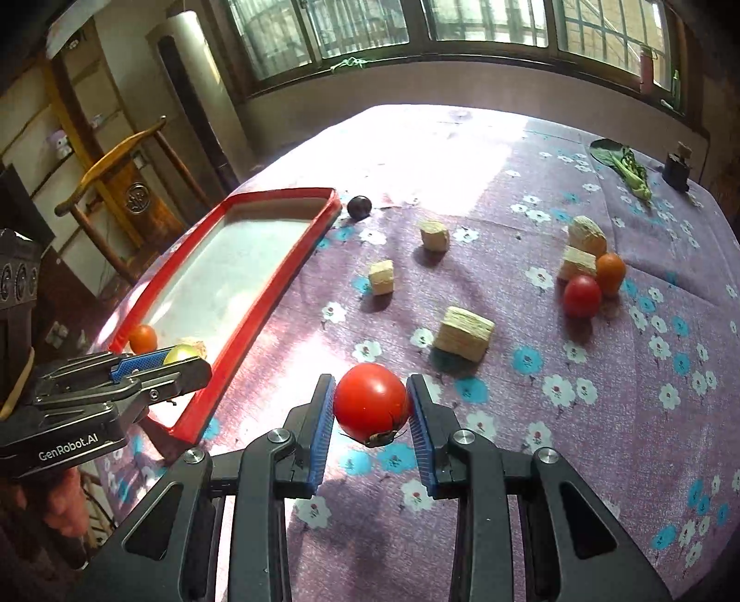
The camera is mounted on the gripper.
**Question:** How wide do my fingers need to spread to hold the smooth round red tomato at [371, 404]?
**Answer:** about 1.2 inches

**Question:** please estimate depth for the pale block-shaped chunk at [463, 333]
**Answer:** about 6.7 inches

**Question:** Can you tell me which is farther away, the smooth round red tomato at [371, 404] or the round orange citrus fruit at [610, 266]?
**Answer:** the round orange citrus fruit

